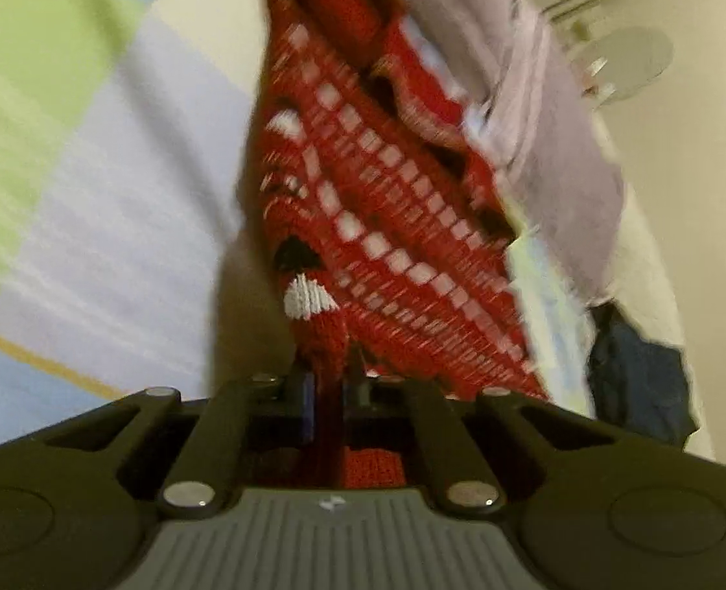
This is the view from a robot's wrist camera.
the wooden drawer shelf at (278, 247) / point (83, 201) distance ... Not visible
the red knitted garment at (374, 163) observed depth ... 0.31 metres
